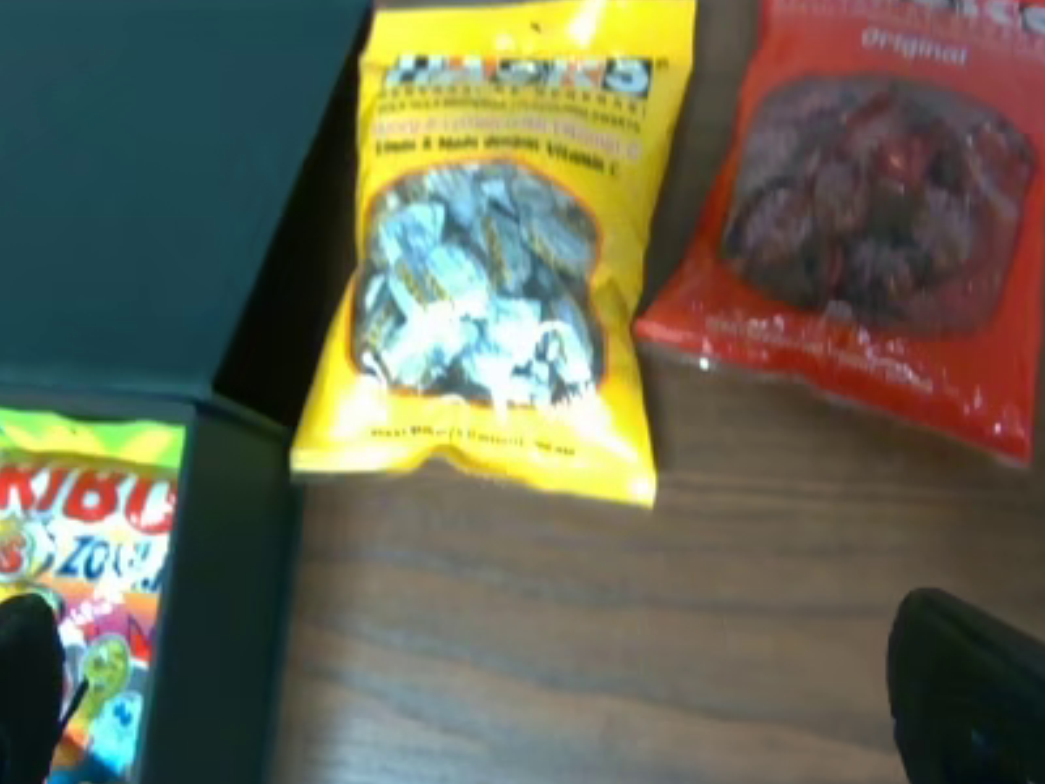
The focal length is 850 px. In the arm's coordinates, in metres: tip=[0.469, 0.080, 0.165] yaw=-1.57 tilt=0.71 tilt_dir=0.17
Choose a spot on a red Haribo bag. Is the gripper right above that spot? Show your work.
Red Haribo bag: pixel (855, 286)
Spot straight below the gripper: (544, 609)
Error right in the image ≈ 0.091 m
Error up in the image ≈ 0.089 m
Image right, in the arm's axes = (cos(yaw), sin(yaw)) = (cos(-1.57), sin(-1.57)) = (0.001, -1.000)
Image up, in the arm's axes = (-sin(yaw), cos(yaw)) = (1.000, 0.001)
Move = error right × image right + error up × image up = 0.091 × (0.001, -1.000) + 0.089 × (1.000, 0.001) = (0.089, -0.091) m
New position = tip + move = (0.469, 0.080) + (0.089, -0.091) = (0.558, -0.011) m
Distance to move = √(0.089² + (-0.091)²) = 0.127 m
Lined up (within 0.02 m)? 0.127 ≥ 0.02, so no
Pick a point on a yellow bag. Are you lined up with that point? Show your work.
Yellow bag: pixel (518, 90)
Spot straight below the gripper: (544, 609)
Error right in the image ≈ -0.004 m
Error up in the image ≈ 0.160 m
Image right, in the arm's axes = (cos(yaw), sin(yaw)) = (cos(-1.57), sin(-1.57)) = (0.001, -1.000)
Image up, in the arm's axes = (-sin(yaw), cos(yaw)) = (1.000, 0.001)
Move = error right × image right + error up × image up = -0.004 × (0.001, -1.000) + 0.160 × (1.000, 0.001) = (0.160, 0.004) m
New position = tip + move = (0.469, 0.080) + (0.160, 0.004) = (0.629, 0.084) m
Distance to move = √(0.160² + 0.004²) = 0.160 m
Lined up (within 0.02 m)? 0.160 ≥ 0.02, so no
